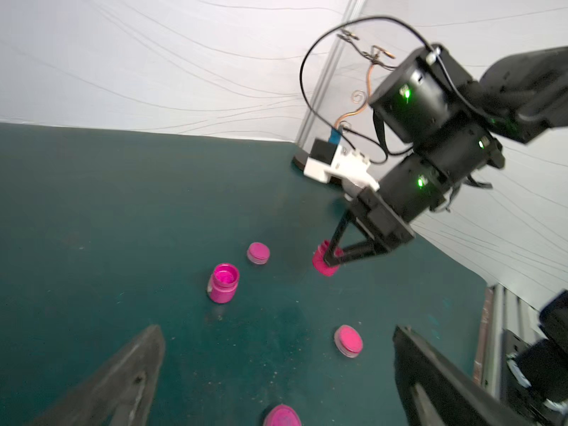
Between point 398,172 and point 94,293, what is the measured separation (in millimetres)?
331

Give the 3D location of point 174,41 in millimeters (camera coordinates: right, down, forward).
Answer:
(-228, -334, 482)

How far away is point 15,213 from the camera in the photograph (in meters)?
0.270

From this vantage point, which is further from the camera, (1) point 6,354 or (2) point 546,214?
(2) point 546,214

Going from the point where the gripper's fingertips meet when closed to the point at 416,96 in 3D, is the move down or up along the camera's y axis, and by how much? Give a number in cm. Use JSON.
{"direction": "up", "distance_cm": 14.4}

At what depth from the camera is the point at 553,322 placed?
33.9 centimetres

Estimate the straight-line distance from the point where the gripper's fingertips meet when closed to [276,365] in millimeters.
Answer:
189

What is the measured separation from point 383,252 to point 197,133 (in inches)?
22.26

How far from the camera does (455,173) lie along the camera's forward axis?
0.726 ft

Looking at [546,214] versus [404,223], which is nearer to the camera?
[404,223]

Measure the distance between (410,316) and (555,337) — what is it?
17.4 cm

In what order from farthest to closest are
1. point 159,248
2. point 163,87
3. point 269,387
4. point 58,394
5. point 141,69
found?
point 163,87
point 141,69
point 159,248
point 269,387
point 58,394

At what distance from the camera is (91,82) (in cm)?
43.0

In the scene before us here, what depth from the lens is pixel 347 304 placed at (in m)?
0.364

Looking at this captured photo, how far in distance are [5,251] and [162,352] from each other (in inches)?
10.44

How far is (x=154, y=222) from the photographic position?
34.0 centimetres

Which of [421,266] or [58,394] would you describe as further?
[421,266]

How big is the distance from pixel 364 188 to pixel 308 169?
64 millimetres

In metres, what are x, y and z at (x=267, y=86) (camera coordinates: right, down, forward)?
(-0.051, -0.356, 0.707)

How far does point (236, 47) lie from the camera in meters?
0.578

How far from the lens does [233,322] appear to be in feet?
0.893

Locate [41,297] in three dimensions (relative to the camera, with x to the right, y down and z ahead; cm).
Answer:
(-22.4, 7.3, 21.9)

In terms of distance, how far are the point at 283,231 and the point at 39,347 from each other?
32.7 cm

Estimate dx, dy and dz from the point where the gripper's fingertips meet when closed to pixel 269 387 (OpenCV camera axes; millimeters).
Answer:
(-13, 111, 140)

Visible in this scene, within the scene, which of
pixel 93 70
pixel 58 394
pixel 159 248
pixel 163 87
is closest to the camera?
pixel 58 394

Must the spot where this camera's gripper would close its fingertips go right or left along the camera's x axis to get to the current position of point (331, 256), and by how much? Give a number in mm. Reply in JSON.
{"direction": "right", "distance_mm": 59}

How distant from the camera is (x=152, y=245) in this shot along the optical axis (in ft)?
1.015
